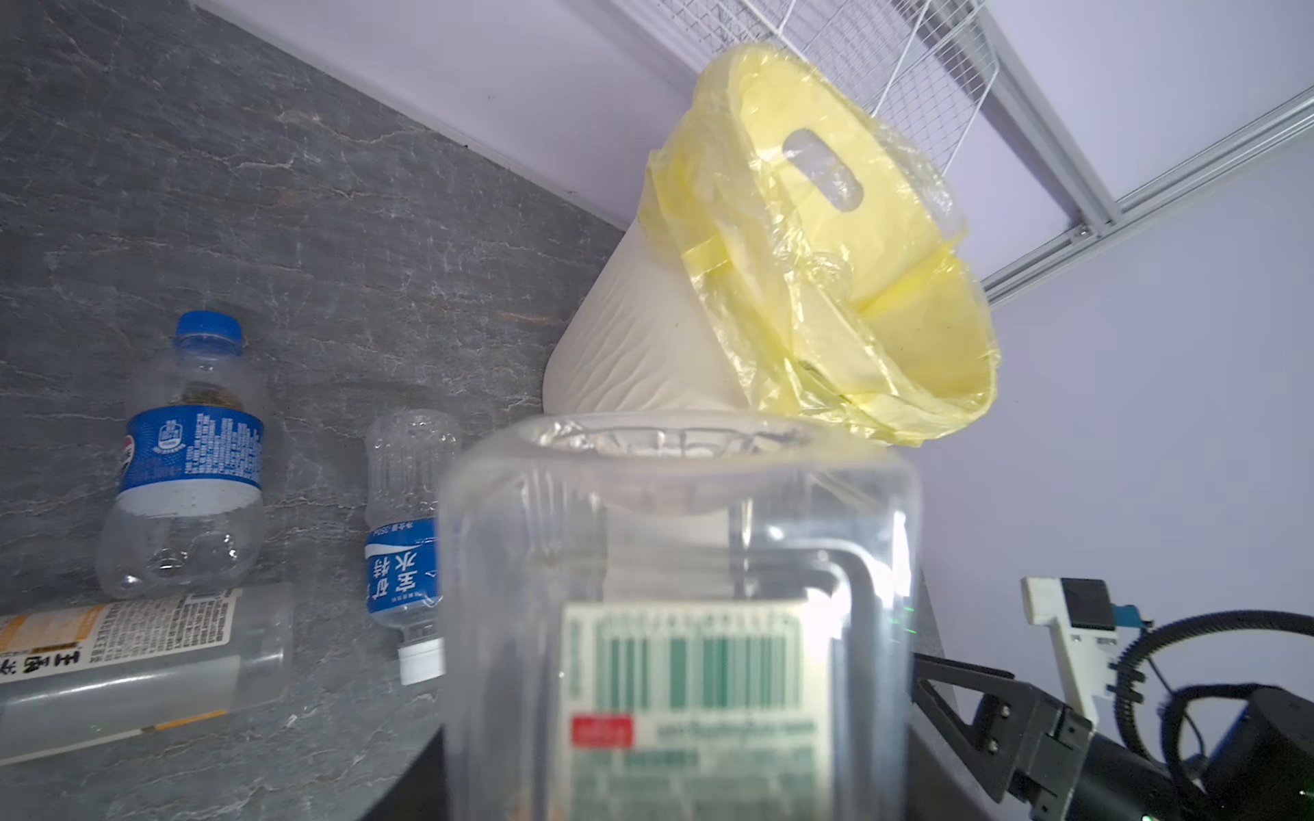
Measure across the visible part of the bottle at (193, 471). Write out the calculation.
Actual span ≈ 15.8 cm
Edges: (171, 589), (223, 314)
Span in the image = √((223 − 171)² + (589 − 314)²) = 280 px
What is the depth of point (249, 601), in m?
0.244
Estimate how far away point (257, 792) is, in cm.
25.4
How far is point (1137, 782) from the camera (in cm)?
27.2
